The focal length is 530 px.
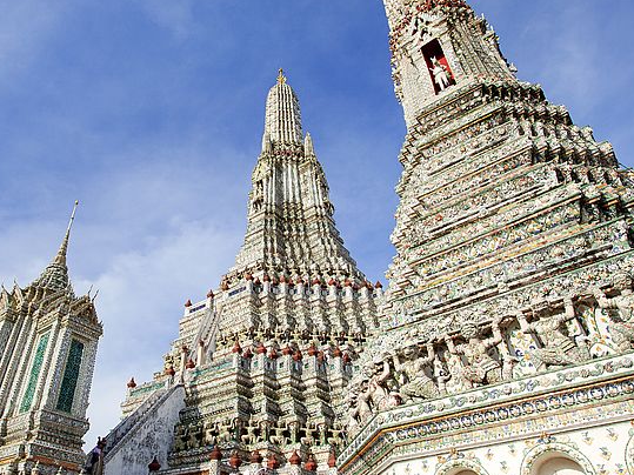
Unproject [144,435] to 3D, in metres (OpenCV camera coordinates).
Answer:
(-6.79, 7.81, 19.37)

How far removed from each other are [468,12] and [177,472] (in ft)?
73.2

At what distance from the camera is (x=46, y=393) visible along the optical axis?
663 inches

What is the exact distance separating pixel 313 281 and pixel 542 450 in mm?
24826

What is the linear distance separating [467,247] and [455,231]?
100 cm

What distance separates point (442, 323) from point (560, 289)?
2.07 m

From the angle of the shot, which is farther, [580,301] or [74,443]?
[74,443]

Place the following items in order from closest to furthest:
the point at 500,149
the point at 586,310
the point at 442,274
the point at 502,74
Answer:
the point at 586,310 → the point at 442,274 → the point at 500,149 → the point at 502,74

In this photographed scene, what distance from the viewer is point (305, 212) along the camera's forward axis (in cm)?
4227

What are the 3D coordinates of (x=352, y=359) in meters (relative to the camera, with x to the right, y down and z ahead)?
(1.64, 5.99, 25.66)

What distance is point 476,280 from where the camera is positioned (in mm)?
11279

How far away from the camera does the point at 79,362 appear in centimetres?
1861

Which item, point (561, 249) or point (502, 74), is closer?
point (561, 249)

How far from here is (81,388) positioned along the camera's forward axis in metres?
18.0

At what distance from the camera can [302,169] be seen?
4629 cm

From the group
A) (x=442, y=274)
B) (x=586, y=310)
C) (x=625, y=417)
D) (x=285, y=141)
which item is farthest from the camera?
(x=285, y=141)

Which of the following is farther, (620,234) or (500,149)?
(500,149)

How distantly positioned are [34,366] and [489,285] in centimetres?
1598

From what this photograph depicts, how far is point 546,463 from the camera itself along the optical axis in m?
7.98

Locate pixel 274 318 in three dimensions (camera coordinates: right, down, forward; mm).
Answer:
(-2440, 4568, 29181)

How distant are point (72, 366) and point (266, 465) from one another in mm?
8147

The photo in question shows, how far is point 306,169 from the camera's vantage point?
4620 cm

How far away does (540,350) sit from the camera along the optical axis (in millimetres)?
8851
